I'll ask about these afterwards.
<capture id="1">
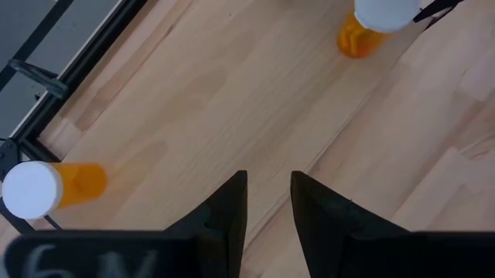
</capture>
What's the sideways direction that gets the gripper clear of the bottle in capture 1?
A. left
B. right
A

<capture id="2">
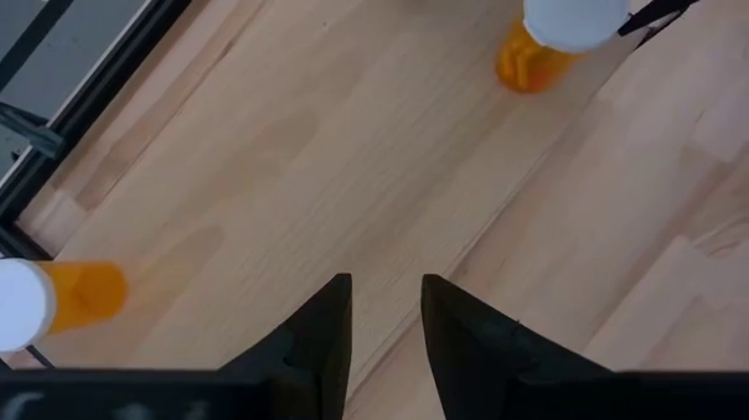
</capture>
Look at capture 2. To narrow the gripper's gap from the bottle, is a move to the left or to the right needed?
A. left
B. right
B

